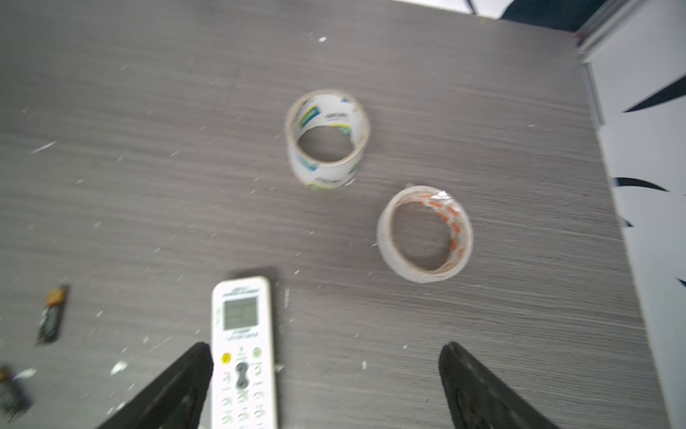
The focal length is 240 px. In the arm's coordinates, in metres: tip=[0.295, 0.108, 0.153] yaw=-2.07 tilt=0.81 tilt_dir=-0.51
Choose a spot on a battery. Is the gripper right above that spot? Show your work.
Battery: pixel (53, 311)
Spot straight below the gripper: (322, 326)
Gap right in the image ≈ -0.248 m
Gap up in the image ≈ 0.014 m
Image right, in the arm's axes = (cos(yaw), sin(yaw)) = (cos(-2.07), sin(-2.07)) = (-0.479, -0.878)
Image up, in the arm's axes = (-sin(yaw), cos(yaw)) = (0.878, -0.479)
Move = gap right · image right + gap up · image up = -0.248 · (-0.479, -0.878) + 0.014 · (0.878, -0.479) = (0.131, 0.211) m
Target = tip + move = (0.295, 0.108) + (0.131, 0.211) = (0.426, 0.319) m
Distance to move = √(0.131² + 0.211²) = 0.248 m
Lined up (within 0.02 m)? 0.248 ≥ 0.02, so no
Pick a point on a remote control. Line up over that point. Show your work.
Remote control: pixel (244, 386)
Spot straight below the gripper: (322, 326)
Gap right in the image ≈ -0.064 m
Gap up in the image ≈ -0.041 m
Image right, in the arm's axes = (cos(yaw), sin(yaw)) = (cos(-2.07), sin(-2.07)) = (-0.479, -0.878)
Image up, in the arm's axes = (-sin(yaw), cos(yaw)) = (0.878, -0.479)
Move = gap right · image right + gap up · image up = -0.064 · (-0.479, -0.878) + (-0.041) · (0.878, -0.479) = (-0.005, 0.076) m
Target = tip + move = (0.295, 0.108) + (-0.005, 0.076) = (0.290, 0.184) m
Distance to move = √((-0.005)² + 0.076²) = 0.076 m
Already lined up (within 0.02 m)? 0.076 ≥ 0.02, so no
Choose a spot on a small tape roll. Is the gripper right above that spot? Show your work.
Small tape roll: pixel (427, 195)
Spot straight below the gripper: (322, 326)
Gap right in the image ≈ 0.111 m
Gap up in the image ≈ 0.120 m
Image right, in the arm's axes = (cos(yaw), sin(yaw)) = (cos(-2.07), sin(-2.07)) = (-0.479, -0.878)
Image up, in the arm's axes = (-sin(yaw), cos(yaw)) = (0.878, -0.479)
Move = gap right · image right + gap up · image up = 0.111 · (-0.479, -0.878) + 0.120 · (0.878, -0.479) = (0.052, -0.155) m
Target = tip + move = (0.295, 0.108) + (0.052, -0.155) = (0.347, -0.047) m
Distance to move = √(0.052² + (-0.155)²) = 0.163 m
Lined up (within 0.02 m)? 0.163 ≥ 0.02, so no
